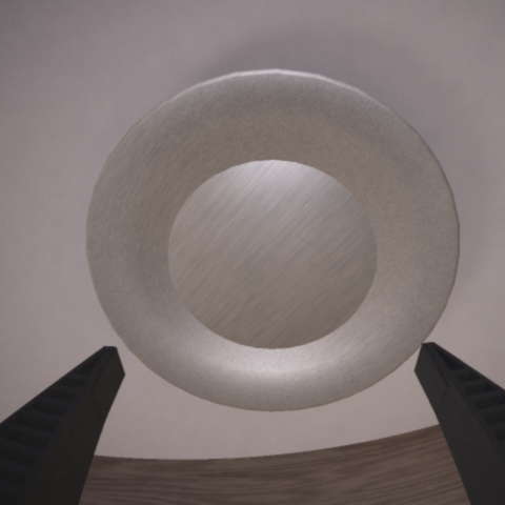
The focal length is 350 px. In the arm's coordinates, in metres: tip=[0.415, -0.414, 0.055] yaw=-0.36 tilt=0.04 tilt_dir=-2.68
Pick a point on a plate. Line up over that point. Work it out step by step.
Plate: at (273, 240)
Where the gripper would land: (272, 228)
Error right in the picture: about 0.000 m
Error up in the picture: about -0.009 m
Picture right, in the arm's axes = (cos(yaw), sin(yaw)) = (cos(-0.36), sin(-0.36)) = (0.936, -0.352)
Picture up, in the arm's axes = (-sin(yaw), cos(yaw)) = (0.352, 0.936)
Move = error right * picture right + error up * picture up = 0.000 * (0.936, -0.352) + (-0.009) * (0.352, 0.936) = (-0.003, -0.008) m
New position = tip + move = (0.415, -0.414) + (-0.003, -0.008) = (0.412, -0.422) m
Distance to move = sqrt((-0.003)^2 + (-0.008)^2) = 0.009 m
Lined up to begin with (within 0.02 m)? 0.009 < 0.02, so yes
